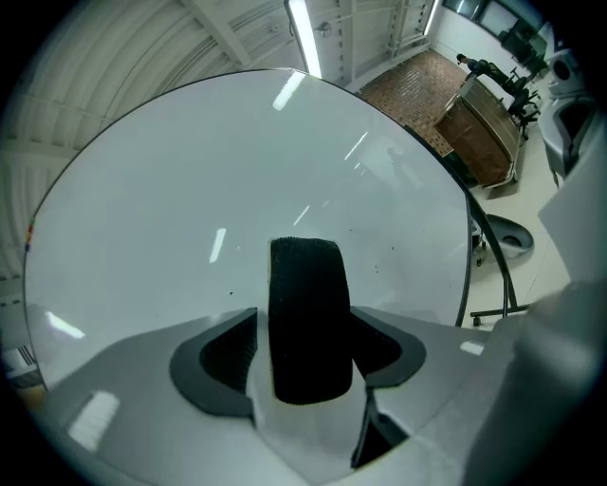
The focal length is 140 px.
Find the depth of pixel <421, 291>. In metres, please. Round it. 0.14
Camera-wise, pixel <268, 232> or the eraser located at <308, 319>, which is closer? eraser located at <308, 319>
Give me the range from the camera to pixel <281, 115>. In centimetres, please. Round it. 22
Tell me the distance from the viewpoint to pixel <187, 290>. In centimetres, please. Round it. 10
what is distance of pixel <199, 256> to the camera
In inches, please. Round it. 4
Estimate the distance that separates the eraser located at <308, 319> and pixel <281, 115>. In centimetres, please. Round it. 32
